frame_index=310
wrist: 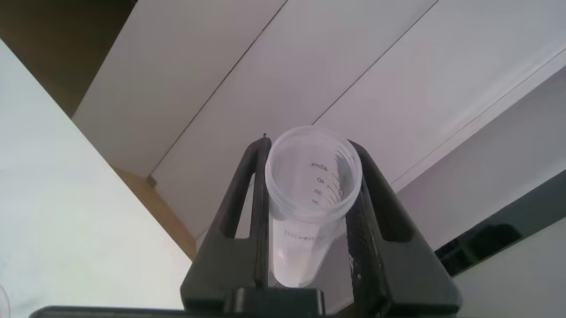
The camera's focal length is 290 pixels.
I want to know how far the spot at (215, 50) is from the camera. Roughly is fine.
Approximately 1122 mm.
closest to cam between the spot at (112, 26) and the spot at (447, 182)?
Closer: the spot at (447, 182)
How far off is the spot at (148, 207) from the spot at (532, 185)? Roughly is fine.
About 1450 mm.
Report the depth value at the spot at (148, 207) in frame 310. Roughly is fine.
Close to 1352 mm.
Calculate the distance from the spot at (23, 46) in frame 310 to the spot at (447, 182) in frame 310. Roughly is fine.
roughly 2154 mm
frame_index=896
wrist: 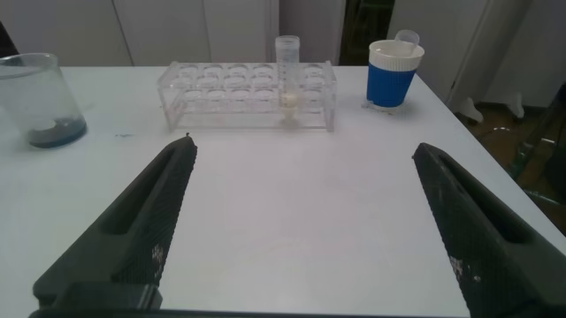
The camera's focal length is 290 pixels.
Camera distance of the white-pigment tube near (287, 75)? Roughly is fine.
It's roughly 377 mm from the lens.
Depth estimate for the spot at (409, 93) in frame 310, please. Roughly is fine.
It's roughly 862 mm from the lens.
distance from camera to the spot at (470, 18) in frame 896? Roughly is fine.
The depth is 1321 mm.
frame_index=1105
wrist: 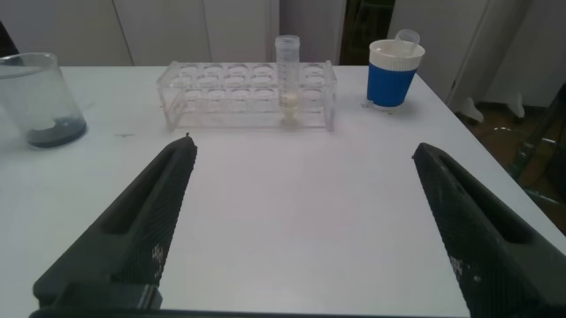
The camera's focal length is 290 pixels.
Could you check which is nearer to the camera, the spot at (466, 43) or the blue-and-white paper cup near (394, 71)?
the blue-and-white paper cup near (394, 71)
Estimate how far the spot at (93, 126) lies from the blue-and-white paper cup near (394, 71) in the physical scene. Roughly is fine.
Close to 451 mm.
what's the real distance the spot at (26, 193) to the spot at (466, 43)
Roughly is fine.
The distance is about 1716 mm.
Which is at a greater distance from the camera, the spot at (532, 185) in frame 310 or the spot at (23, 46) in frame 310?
That's the spot at (23, 46) in frame 310.
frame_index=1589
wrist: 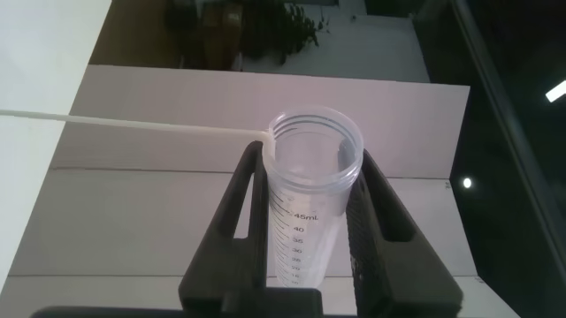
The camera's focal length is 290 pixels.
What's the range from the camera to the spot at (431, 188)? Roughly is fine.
Roughly 1256 mm.
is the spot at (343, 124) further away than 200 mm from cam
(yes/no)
No
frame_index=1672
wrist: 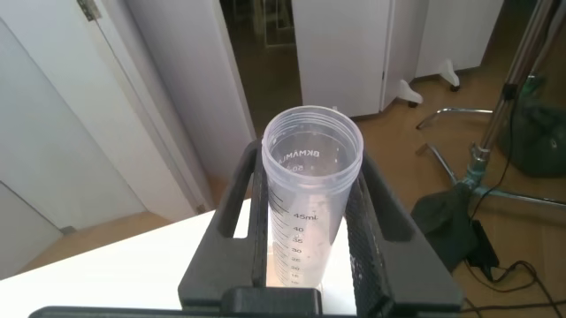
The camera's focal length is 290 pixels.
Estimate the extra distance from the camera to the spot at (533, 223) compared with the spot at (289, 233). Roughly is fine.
The spot at (533, 223) is 868 mm farther back.
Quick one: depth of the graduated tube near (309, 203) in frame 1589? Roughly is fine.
It's roughly 104 mm from the lens.
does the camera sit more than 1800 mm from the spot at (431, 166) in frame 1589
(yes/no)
No
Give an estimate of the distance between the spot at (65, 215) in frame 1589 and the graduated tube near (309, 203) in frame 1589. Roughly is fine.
1232 mm or so.
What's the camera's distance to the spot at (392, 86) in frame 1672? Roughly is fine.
Approximately 1465 mm.
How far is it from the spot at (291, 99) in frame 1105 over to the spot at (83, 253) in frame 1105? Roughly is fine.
That's roughly 344 mm.
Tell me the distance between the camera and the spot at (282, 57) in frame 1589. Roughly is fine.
The depth is 3887 mm.
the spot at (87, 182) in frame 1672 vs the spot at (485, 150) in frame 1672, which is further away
The spot at (87, 182) in frame 1672 is the farther one.
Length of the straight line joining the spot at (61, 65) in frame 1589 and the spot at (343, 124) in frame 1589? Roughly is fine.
That's roughly 354 mm.
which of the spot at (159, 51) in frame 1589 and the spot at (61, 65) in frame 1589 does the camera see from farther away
The spot at (159, 51) in frame 1589, by depth.
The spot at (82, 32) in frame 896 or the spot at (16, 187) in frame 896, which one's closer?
Should be the spot at (16, 187) in frame 896.
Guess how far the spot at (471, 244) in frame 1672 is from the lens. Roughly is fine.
Depth: 918 mm.
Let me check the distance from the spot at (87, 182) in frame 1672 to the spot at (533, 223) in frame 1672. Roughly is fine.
Straight line: 1706 mm.
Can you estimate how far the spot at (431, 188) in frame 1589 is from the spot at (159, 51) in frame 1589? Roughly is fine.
Roughly 2703 mm in a straight line.
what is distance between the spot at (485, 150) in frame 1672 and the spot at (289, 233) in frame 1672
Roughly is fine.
Roughly 929 mm.
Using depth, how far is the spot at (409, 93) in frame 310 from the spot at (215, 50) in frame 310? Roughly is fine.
Somewhere around 733 mm.
